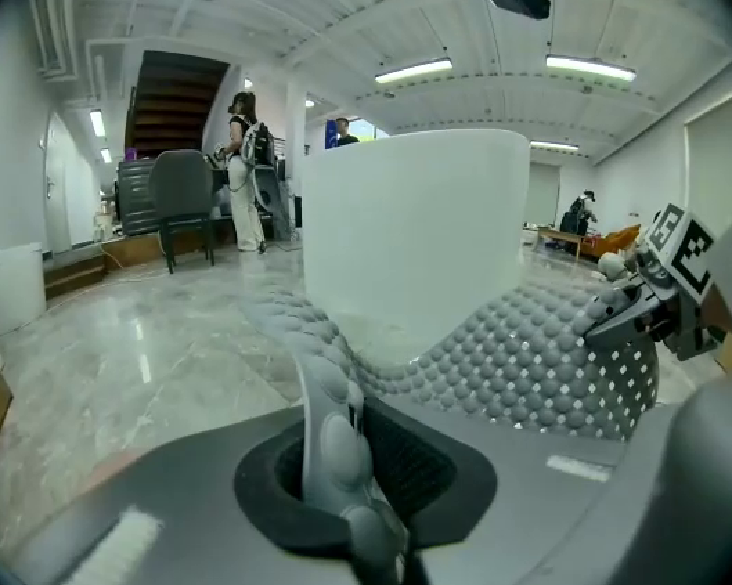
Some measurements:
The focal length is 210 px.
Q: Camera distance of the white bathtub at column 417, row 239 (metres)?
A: That's 0.560 m.
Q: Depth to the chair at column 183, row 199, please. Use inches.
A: It's roughly 42.0 in from the lens.
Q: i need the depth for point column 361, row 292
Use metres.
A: About 0.729 m from the camera.
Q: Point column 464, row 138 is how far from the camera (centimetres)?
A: Depth: 40.8 cm.
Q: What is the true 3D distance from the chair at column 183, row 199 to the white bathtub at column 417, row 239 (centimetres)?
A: 153.0 cm
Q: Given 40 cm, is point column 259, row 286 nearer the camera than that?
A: no
